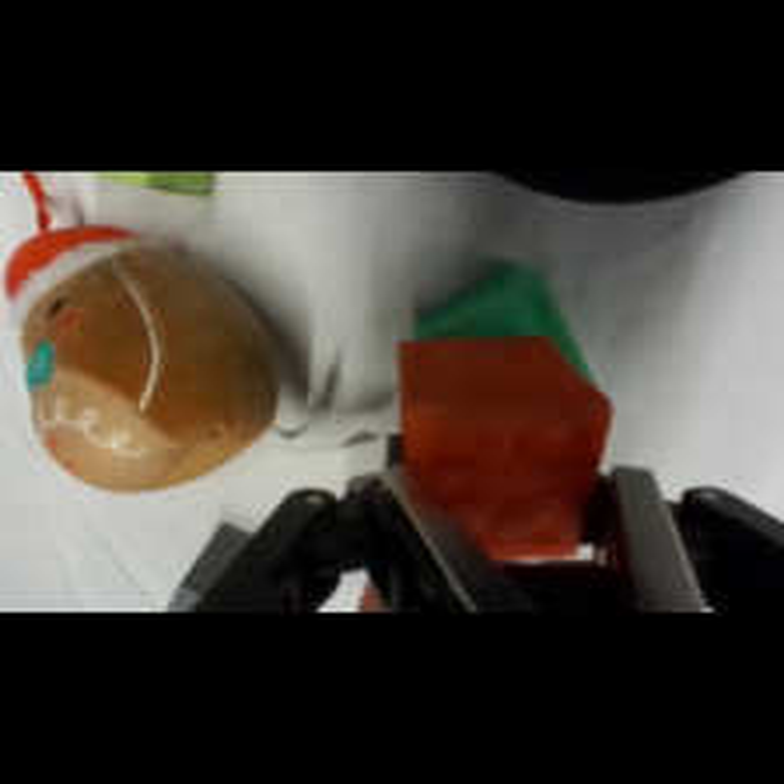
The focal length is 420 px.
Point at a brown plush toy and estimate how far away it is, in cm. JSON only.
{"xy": [145, 372], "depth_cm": 14.0}
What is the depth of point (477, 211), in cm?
19.4
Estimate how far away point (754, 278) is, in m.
0.20
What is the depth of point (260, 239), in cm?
20.3
